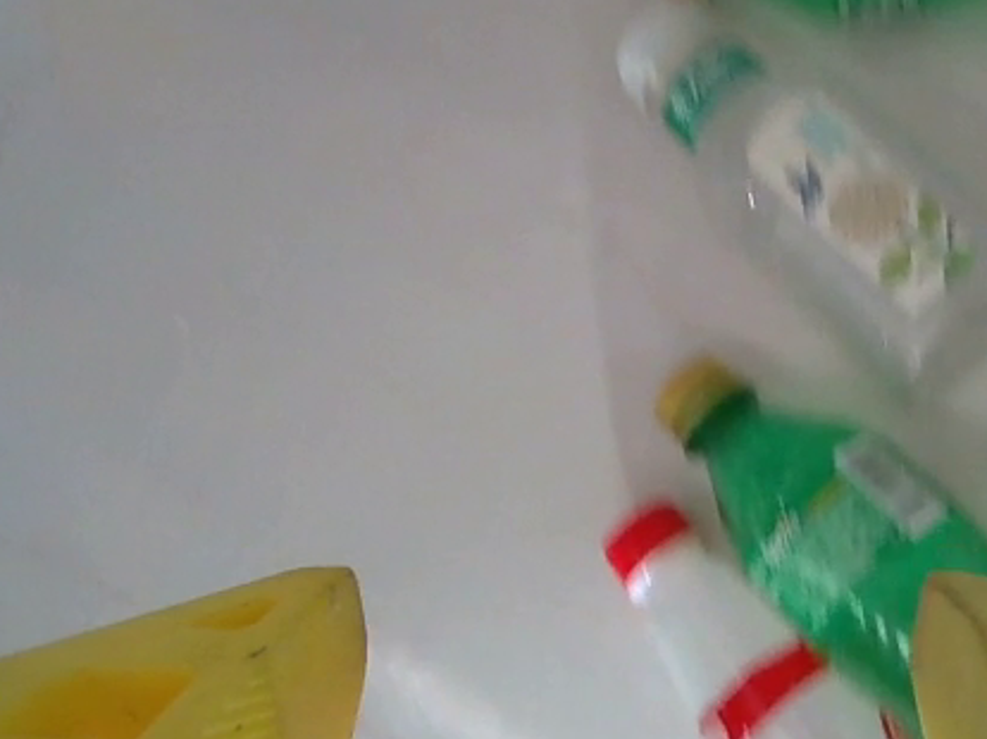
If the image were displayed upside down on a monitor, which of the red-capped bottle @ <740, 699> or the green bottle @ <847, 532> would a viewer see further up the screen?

the red-capped bottle

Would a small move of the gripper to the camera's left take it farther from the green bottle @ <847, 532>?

yes

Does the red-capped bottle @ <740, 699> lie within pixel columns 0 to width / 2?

no

